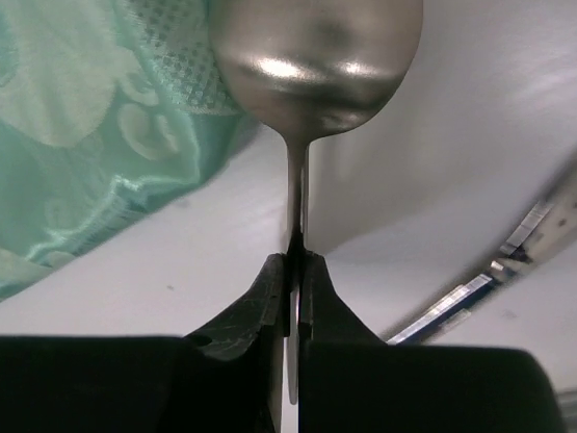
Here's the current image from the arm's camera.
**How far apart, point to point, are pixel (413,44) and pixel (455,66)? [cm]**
1.4 cm.

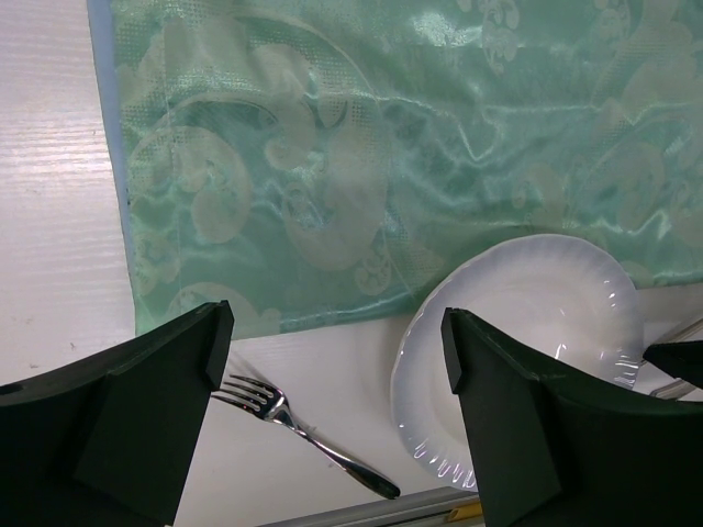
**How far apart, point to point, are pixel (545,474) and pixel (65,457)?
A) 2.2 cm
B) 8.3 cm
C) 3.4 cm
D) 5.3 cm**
B

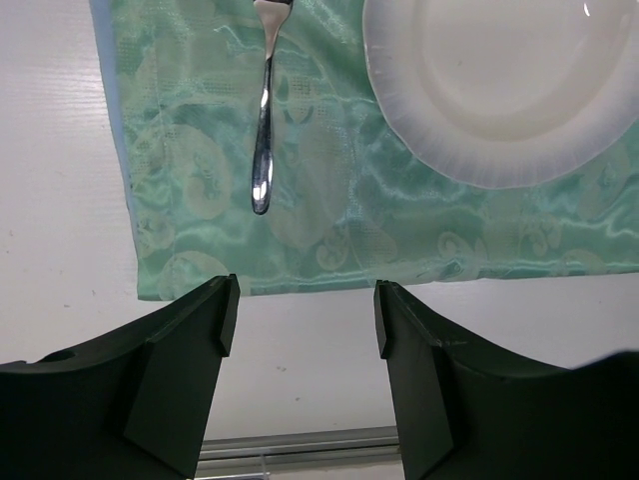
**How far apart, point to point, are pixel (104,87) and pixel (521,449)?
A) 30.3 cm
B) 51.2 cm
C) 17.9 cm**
A

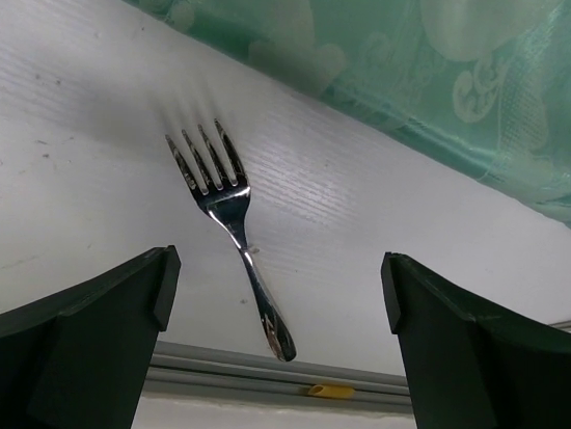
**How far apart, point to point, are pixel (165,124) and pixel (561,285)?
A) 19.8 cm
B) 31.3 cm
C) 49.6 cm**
B

